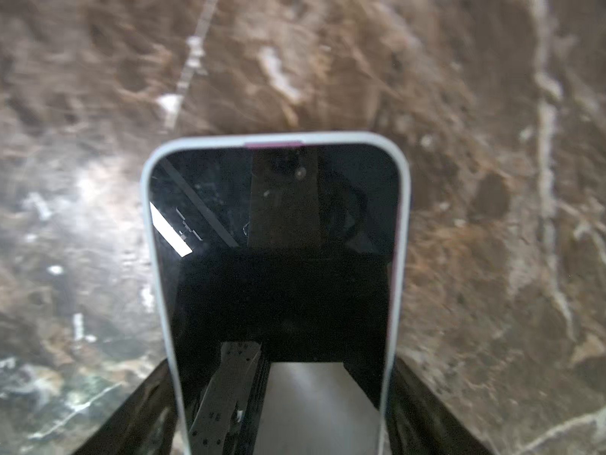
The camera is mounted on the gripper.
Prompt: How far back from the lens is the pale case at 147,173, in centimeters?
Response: 7.4 centimeters.

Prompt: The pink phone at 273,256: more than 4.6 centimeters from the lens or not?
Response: Yes.

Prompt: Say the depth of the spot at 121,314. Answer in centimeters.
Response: 8.4 centimeters.

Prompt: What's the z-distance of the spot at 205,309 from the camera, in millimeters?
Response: 87 millimeters.

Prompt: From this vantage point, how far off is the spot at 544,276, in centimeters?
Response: 10.5 centimeters.

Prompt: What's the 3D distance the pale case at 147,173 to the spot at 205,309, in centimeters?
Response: 4.7 centimeters.

